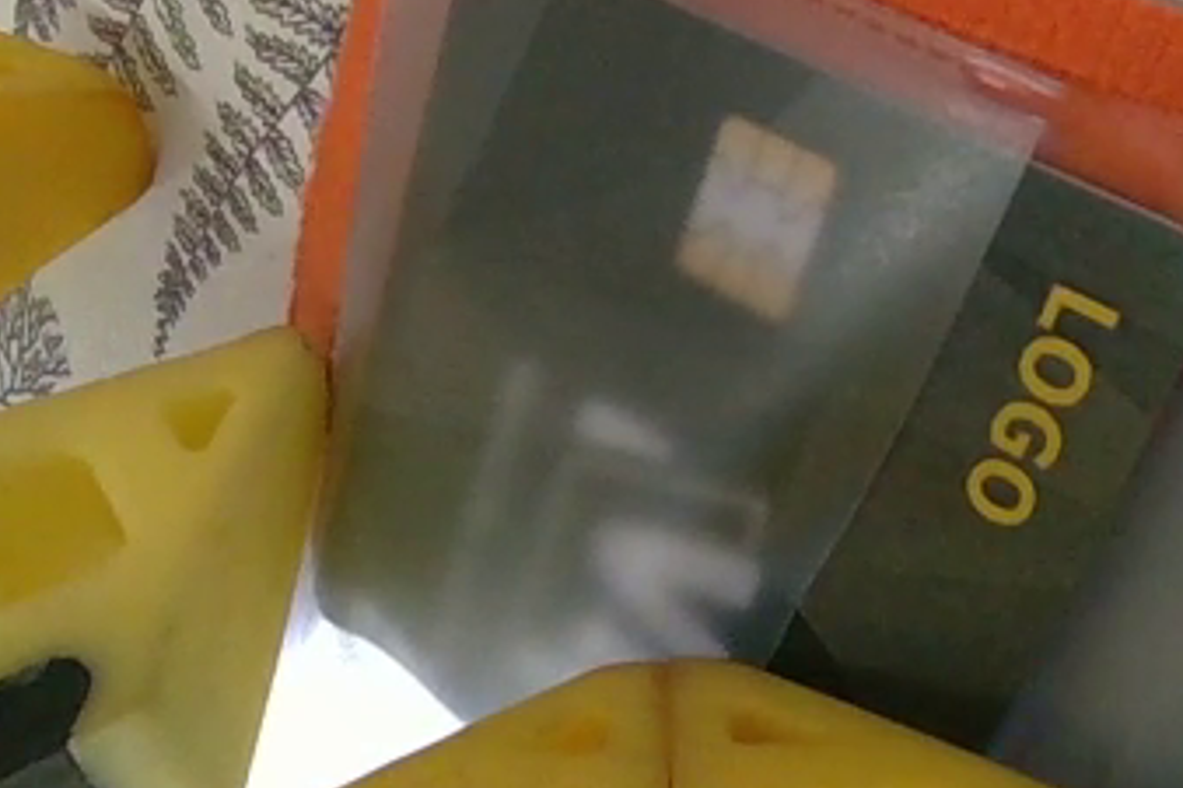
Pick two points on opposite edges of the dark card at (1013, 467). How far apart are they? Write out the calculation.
Actual size ≈ 1.3 cm
Opposite edges: (912, 415), (1113, 520)
Size in pixels = √((1113 − 912)² + (520 − 415)²) = 227 px
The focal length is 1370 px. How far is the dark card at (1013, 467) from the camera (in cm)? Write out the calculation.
Distance from the camera = focal length × actual size / size in pixels = 1370 × 1.3 / 227 = 7.8 cm
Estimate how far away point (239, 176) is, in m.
0.129
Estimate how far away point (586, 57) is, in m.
0.096
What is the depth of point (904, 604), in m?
0.087
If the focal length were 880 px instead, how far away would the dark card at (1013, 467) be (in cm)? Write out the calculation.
Distance from the camera = focal length × actual size / size in pixels = 880 × 1.3 / 227 = 5.0 cm
